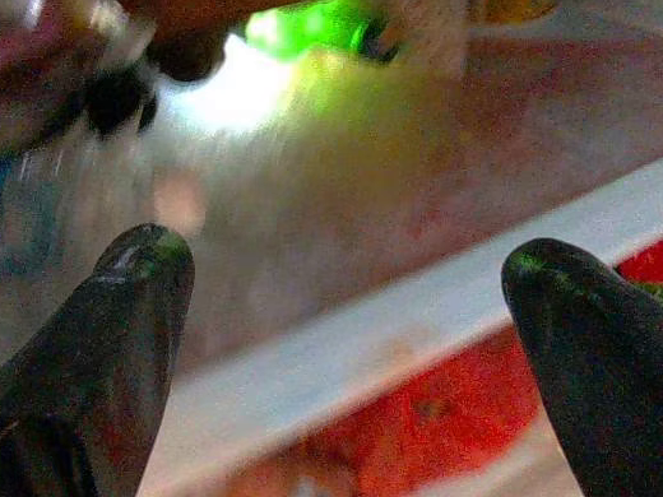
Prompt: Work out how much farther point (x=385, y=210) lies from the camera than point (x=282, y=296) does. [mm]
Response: 29 millimeters

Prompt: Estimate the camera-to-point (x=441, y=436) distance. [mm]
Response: 268 millimeters

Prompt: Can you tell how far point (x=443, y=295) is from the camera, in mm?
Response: 172 millimeters

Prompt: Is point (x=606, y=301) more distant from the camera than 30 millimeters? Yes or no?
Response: yes

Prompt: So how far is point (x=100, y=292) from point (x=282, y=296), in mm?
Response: 107 millimeters

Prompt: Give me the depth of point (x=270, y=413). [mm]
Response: 147 millimeters

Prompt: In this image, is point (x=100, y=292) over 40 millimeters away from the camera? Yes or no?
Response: yes

